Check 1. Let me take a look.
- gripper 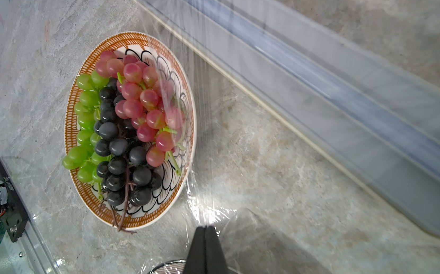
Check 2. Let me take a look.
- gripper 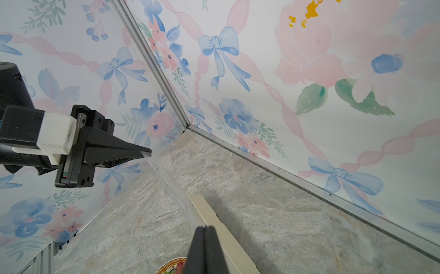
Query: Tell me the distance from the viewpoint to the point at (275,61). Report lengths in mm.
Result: ~372 millimetres.
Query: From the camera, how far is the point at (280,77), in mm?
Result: ~389 millimetres.
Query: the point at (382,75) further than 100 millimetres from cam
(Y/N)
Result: Y.
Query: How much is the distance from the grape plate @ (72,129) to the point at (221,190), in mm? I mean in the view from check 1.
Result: ~218 millimetres.
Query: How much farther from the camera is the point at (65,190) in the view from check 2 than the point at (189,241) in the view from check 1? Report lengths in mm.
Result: 466 millimetres.
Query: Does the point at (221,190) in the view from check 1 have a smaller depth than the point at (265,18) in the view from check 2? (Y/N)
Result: Y.
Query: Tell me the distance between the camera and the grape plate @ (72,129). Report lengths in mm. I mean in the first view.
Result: ~233 millimetres.
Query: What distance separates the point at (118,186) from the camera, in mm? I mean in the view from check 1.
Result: ~187 millimetres.
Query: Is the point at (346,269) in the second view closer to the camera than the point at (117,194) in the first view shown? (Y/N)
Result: N.
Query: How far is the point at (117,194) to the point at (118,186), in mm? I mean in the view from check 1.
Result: ~12 millimetres.
